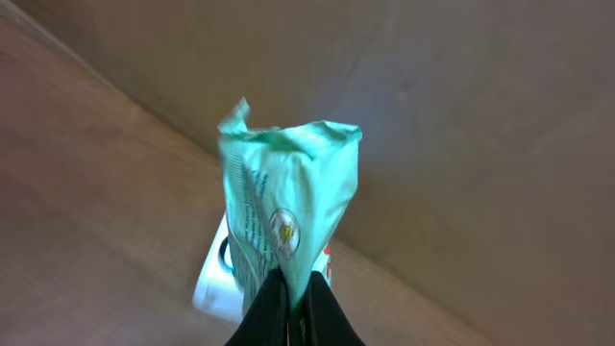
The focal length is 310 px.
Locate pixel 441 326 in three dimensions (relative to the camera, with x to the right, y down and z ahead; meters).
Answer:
(0.166, 0.189, 0.377)

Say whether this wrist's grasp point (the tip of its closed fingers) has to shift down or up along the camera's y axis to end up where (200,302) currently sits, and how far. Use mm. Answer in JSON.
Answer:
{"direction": "down", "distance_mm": 95}

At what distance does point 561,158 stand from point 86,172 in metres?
0.470

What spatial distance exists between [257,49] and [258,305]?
11.71 inches

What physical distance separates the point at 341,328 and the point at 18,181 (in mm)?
422

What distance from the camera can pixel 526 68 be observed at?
0.693 ft

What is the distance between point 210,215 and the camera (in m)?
0.376

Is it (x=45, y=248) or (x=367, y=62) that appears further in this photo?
(x=45, y=248)

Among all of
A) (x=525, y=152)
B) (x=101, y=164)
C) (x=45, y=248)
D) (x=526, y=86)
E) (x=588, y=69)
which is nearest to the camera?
(x=588, y=69)

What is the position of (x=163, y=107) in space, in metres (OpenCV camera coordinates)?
(-0.204, -0.093, 0.448)

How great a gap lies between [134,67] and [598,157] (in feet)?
1.731

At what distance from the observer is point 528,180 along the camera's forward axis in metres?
0.256

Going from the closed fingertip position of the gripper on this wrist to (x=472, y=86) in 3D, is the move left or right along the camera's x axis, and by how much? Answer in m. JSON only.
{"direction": "right", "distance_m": 0.127}

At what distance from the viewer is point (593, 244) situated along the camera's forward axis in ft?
0.856

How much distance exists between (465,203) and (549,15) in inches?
6.66

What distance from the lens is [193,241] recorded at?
0.352 metres

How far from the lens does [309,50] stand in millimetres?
289

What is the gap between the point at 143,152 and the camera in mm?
399

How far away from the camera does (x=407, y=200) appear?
1.103 ft

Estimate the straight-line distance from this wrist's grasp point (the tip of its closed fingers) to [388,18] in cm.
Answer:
21.8

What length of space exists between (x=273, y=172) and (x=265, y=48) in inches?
10.03

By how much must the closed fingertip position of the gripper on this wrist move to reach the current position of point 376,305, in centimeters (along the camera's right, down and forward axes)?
(8.5, 12.5, 27.5)

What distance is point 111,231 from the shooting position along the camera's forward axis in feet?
1.096

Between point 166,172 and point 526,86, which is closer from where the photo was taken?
point 526,86

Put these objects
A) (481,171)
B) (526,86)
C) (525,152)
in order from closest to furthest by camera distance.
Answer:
(526,86), (525,152), (481,171)

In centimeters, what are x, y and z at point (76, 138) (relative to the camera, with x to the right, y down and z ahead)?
(-28.4, -4.1, 38.3)

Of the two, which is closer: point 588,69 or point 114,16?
point 588,69
